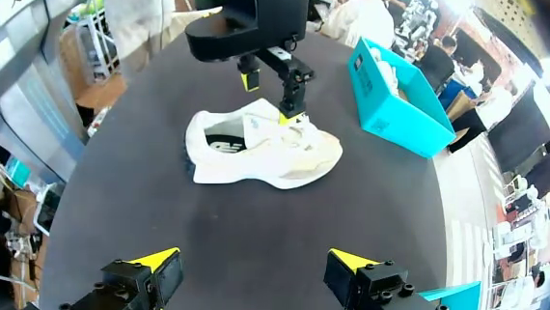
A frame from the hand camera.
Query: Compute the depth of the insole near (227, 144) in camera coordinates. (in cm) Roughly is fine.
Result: About 34 cm.
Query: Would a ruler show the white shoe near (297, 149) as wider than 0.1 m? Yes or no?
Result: yes
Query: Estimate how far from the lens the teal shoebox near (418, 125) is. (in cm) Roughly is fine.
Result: Roughly 39 cm.
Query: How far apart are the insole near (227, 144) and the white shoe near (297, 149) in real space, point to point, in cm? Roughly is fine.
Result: Approximately 12 cm.
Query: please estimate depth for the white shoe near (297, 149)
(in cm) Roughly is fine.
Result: About 31 cm from the camera.
